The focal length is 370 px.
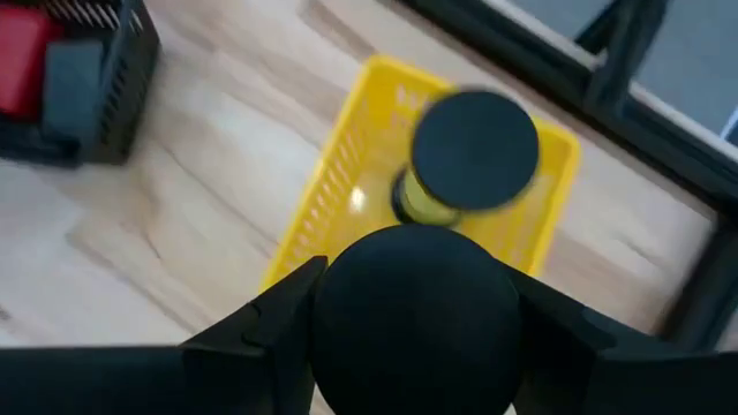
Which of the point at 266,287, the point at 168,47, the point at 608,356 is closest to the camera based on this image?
the point at 608,356

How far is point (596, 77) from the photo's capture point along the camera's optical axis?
22.1 cm

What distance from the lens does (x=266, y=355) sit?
59 mm

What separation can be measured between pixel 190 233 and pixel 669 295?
29.5 cm

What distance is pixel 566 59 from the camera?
0.23 metres

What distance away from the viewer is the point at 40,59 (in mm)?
224

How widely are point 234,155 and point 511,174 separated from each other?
0.17 m

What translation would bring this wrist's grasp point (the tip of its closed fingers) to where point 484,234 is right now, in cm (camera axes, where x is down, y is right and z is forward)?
(-0.4, 5.8, 11.4)

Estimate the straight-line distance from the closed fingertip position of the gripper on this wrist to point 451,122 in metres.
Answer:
0.06

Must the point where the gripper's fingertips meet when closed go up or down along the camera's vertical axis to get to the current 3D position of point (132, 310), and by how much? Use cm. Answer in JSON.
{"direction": "down", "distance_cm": 4.1}

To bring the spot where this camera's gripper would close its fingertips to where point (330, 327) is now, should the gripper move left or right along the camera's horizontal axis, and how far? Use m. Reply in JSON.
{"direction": "left", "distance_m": 0.018}

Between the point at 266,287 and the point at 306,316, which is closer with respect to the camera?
the point at 306,316

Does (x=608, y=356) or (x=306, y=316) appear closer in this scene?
(x=608, y=356)

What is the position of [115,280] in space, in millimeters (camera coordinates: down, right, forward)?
(42, -151, 221)

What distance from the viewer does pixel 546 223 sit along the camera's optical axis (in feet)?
0.58

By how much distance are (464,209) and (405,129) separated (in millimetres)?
116

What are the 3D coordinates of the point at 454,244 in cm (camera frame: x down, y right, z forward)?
(0.7, 1.8, 7.9)

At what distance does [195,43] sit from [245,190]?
10.6 cm

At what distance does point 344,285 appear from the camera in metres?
0.08

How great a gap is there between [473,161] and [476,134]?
0.01 meters

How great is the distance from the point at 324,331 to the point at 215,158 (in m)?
0.19

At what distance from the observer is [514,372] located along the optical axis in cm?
7.3

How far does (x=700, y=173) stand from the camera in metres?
0.22

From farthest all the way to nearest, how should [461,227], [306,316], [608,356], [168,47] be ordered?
[168,47], [461,227], [306,316], [608,356]

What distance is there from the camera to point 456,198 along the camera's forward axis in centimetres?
13.0

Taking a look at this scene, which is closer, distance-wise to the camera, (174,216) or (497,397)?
(497,397)

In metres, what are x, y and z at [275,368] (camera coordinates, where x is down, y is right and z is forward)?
(0.026, -0.016, 0.062)
